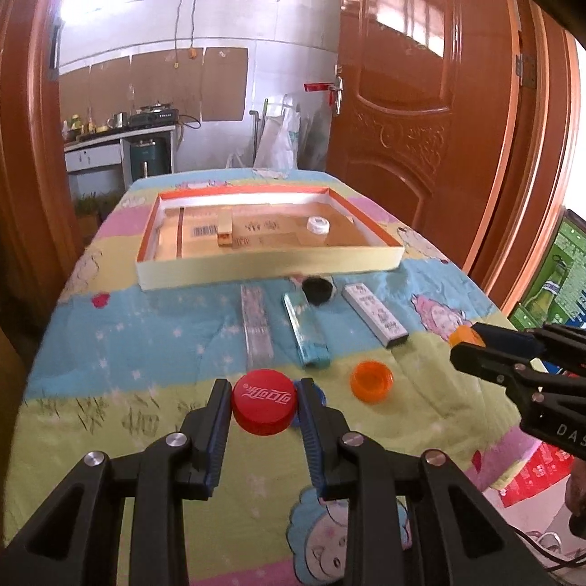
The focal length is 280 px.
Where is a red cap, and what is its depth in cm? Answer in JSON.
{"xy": [265, 401], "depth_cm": 11.3}
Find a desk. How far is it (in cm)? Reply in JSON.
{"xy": [97, 379], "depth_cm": 17.3}
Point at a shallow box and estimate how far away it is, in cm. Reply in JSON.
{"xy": [268, 266], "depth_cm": 27.2}
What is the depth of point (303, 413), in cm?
10.0
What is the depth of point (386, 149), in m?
0.743
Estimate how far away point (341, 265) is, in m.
0.293
